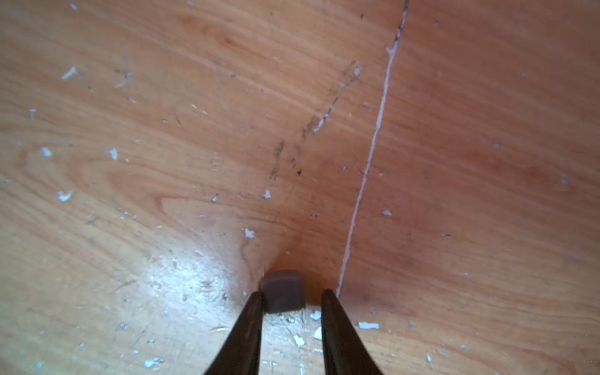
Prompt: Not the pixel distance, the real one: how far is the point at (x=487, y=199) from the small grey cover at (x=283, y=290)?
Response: ~103 mm

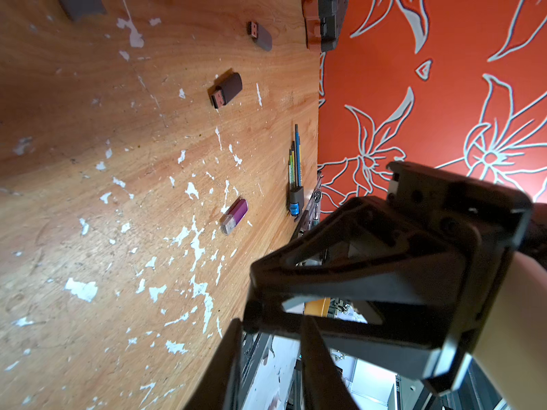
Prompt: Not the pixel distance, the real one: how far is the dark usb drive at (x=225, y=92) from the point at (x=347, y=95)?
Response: ~567 mm

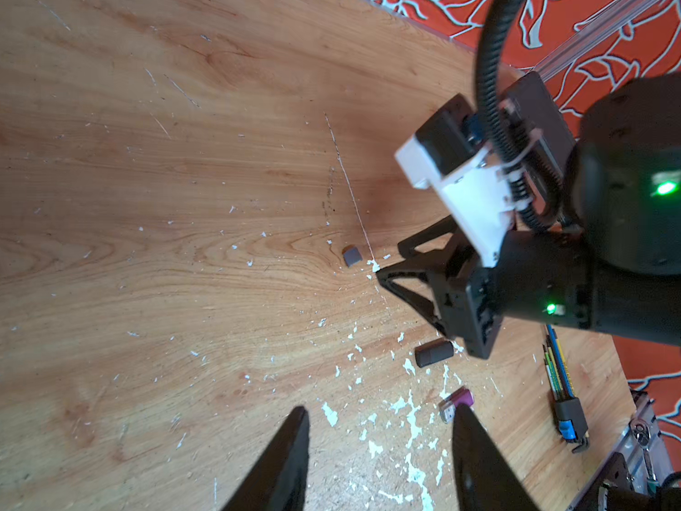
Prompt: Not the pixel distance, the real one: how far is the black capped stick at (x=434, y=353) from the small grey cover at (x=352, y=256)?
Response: ~138 mm

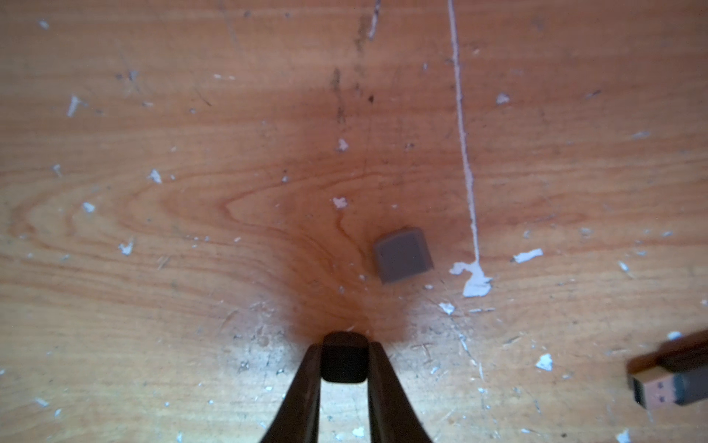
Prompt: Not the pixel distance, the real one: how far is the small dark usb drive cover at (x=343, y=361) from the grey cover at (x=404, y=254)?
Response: ~44 mm

